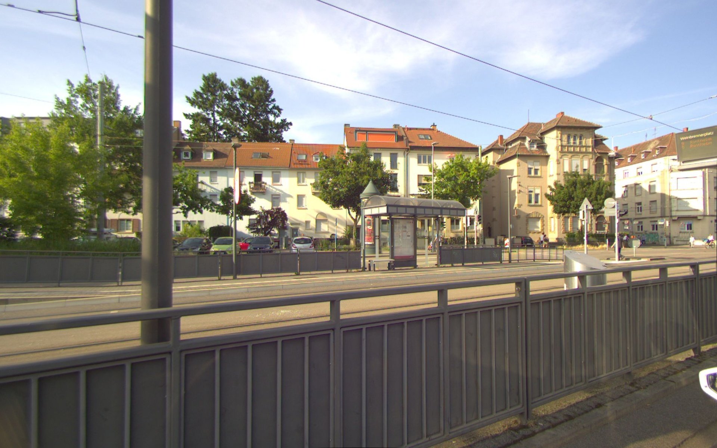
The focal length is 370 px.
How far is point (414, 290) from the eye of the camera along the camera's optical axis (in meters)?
9.96

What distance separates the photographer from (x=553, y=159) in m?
50.1

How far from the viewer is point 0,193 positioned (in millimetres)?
18807

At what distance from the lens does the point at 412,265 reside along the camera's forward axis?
655 inches

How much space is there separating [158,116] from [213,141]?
54466 millimetres

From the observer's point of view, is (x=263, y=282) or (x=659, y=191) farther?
(x=659, y=191)

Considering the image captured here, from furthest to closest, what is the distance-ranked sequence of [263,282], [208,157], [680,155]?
[208,157] → [263,282] → [680,155]

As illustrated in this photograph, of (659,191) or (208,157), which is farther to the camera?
(659,191)

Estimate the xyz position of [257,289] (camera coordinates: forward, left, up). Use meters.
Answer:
(10.20, 2.89, -1.67)

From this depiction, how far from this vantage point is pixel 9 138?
64.6ft

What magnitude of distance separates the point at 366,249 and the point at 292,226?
23.1 m

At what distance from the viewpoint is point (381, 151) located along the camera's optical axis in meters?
49.4

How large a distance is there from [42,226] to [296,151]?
34207 millimetres

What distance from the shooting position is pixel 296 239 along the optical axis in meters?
26.3

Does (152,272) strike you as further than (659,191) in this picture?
No

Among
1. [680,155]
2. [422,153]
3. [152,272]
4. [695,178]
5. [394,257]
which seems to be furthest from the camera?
[695,178]

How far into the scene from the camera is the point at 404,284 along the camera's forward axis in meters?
11.3

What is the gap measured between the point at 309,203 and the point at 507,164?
2914cm

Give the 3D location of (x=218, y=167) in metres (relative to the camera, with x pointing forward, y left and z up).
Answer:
(47.08, 18.33, 7.33)

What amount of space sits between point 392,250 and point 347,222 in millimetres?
31572

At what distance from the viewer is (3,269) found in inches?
389

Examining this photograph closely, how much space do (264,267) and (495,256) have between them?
12478mm

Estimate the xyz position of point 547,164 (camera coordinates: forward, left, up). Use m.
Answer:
(51.48, -26.05, 8.43)
